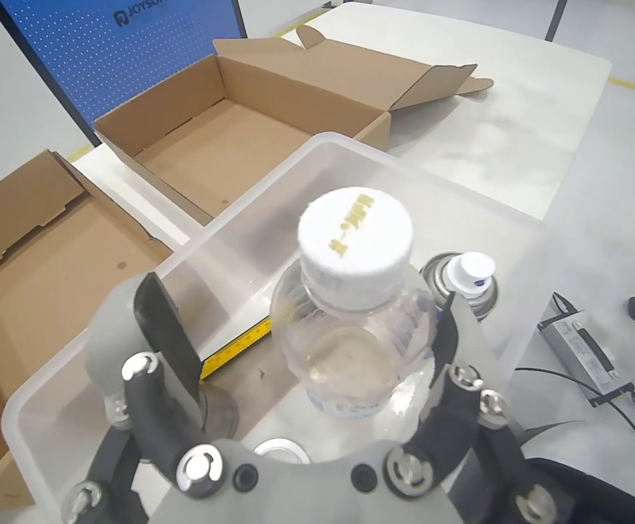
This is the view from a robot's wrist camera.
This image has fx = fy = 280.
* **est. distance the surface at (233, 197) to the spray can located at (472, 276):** 11 inches
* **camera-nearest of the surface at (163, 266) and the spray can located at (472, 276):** the spray can located at (472, 276)
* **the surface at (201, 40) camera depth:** 86 inches
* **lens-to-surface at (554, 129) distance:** 15 inches
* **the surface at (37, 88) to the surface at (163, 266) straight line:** 93 inches
